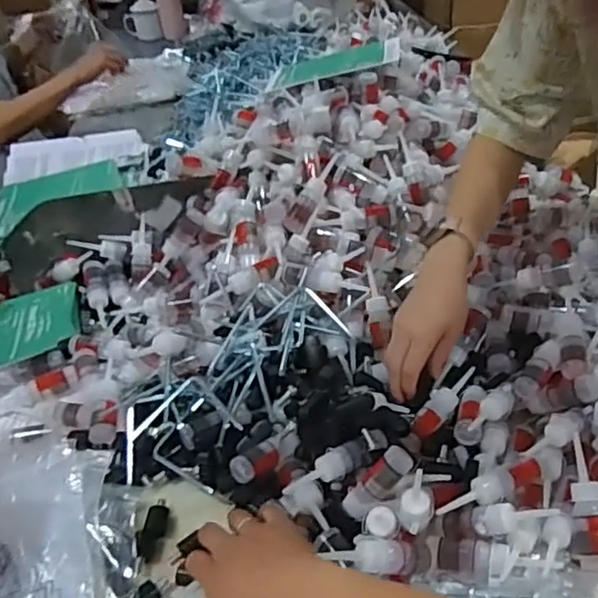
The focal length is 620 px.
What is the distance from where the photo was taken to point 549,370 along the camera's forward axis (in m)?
0.584

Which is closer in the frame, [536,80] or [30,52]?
[536,80]

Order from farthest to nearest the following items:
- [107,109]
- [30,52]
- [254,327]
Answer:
[30,52]
[107,109]
[254,327]

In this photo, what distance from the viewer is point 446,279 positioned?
0.622 m

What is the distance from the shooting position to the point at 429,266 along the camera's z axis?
640 millimetres

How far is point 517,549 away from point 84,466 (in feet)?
1.317

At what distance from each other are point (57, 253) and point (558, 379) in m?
0.683

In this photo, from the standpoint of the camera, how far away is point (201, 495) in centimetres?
62.4

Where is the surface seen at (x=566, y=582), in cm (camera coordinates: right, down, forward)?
(21.9, 23.2, 47.0)

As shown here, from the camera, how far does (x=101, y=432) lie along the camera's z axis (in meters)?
0.667

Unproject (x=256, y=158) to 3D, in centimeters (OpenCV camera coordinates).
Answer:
(-5.0, -18.6, 84.5)

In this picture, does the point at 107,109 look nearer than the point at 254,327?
No

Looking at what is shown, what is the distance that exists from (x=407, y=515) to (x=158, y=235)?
1.845 ft

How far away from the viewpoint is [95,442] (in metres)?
0.664

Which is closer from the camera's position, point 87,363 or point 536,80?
point 536,80

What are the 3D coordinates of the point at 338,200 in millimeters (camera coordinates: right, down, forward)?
(56, -123, 784)

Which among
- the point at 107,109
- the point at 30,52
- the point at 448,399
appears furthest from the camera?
the point at 30,52

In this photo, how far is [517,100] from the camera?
2.113 feet

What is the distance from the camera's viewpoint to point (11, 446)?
2.229 feet

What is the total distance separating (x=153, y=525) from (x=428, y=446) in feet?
0.879

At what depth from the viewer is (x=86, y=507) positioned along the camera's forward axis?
57.5 cm

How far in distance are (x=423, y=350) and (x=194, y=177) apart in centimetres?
43.4

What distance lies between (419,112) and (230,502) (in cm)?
57.7
